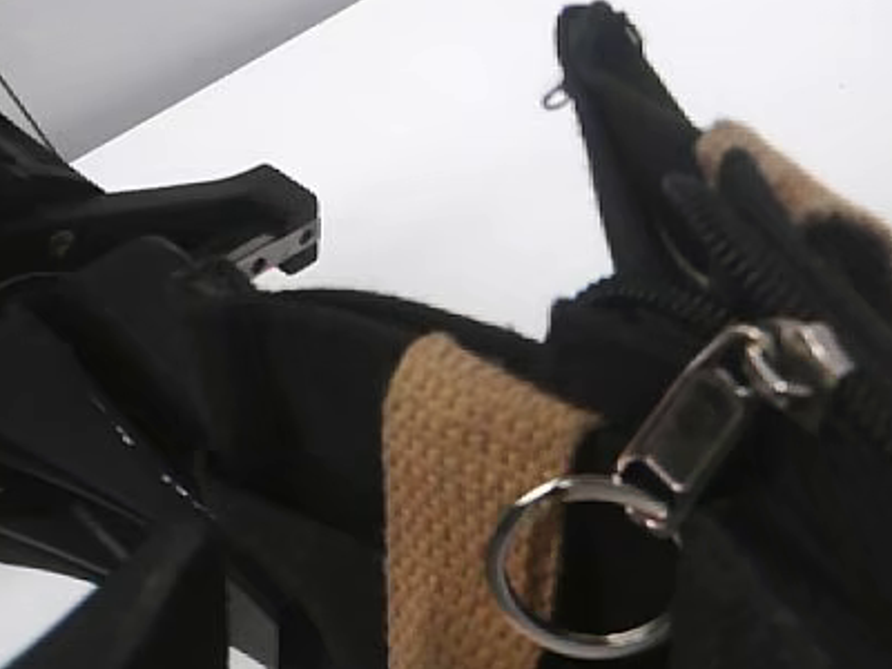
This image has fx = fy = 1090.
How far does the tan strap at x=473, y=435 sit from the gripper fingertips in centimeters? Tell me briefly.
1.9 cm away.
